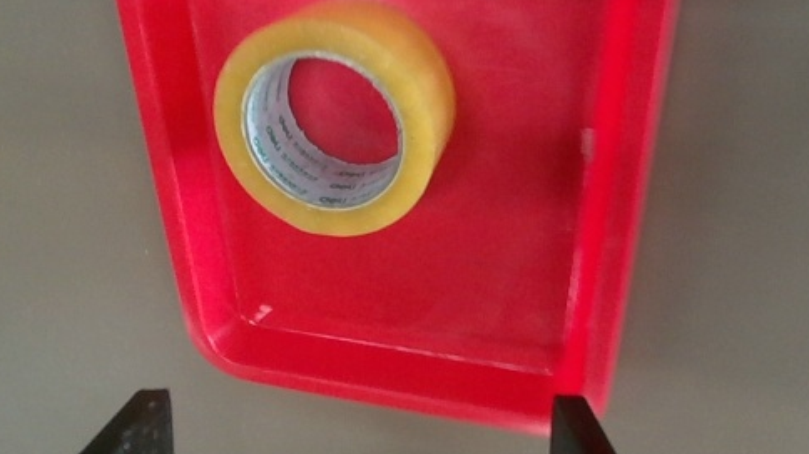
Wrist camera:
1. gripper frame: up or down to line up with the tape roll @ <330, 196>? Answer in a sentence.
In the tool frame, pointing straight at the tape roll @ <330, 196> requires the gripper to move up.
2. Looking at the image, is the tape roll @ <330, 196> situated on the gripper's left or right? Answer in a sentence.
Horizontally, the tape roll @ <330, 196> is offset from the gripper to the left.
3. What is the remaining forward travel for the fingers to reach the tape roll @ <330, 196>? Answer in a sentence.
Along the tool axis, the tape roll @ <330, 196> sits beyond the tool tip by 17.7cm.
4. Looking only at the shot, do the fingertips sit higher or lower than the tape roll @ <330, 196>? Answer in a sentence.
The fingertips are lower in the shot.
